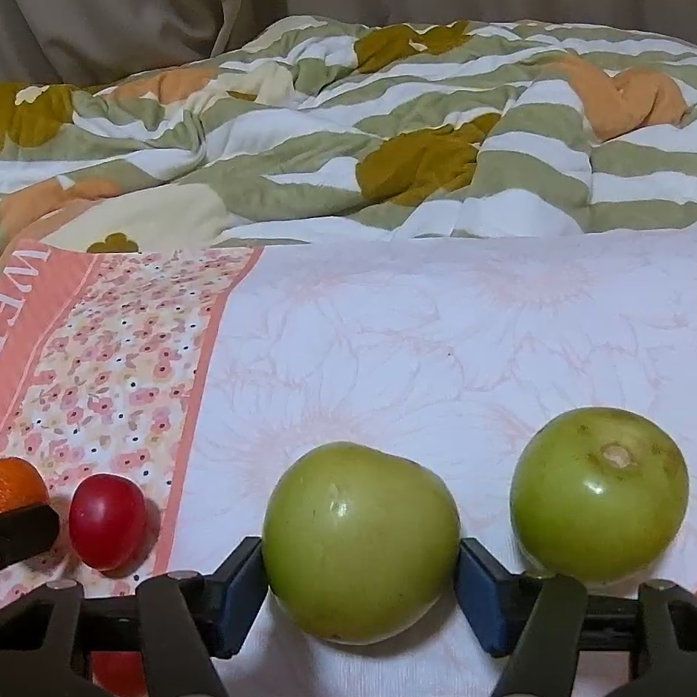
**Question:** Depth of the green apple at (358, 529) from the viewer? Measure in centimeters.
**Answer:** 12.0 centimeters

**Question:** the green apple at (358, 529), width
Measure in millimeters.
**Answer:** 46 millimeters

